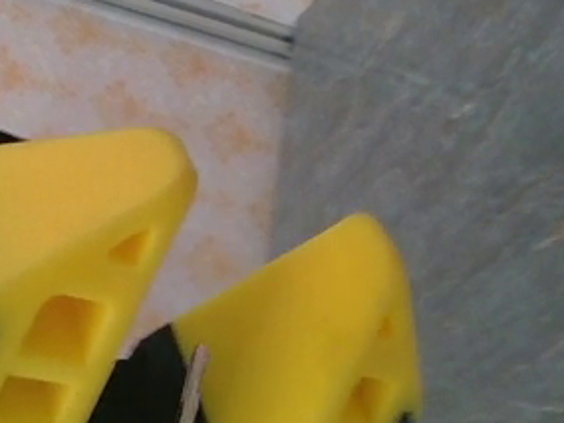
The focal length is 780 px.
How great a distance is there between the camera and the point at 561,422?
1.187 ft

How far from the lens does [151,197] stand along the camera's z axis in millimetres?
105

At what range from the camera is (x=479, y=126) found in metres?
0.470

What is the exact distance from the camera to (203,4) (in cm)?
82.1

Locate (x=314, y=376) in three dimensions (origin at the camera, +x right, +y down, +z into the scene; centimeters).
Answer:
(0.6, 3.0, 14.3)

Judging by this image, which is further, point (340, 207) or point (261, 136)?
point (261, 136)

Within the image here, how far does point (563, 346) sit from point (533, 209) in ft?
0.243

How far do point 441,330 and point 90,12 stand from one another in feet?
1.723

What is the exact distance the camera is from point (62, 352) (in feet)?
0.345

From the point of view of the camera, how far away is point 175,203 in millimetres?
107

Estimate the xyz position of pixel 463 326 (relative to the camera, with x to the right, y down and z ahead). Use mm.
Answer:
(97, 63, 440)

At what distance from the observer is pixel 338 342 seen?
0.465 ft

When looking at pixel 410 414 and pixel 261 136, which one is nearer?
pixel 410 414

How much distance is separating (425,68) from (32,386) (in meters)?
0.473

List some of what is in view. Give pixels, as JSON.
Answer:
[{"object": "key", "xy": [185, 422]}]

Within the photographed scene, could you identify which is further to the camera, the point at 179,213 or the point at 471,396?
the point at 471,396

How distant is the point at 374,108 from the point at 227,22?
0.966ft

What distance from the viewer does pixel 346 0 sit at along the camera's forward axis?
2.292 feet
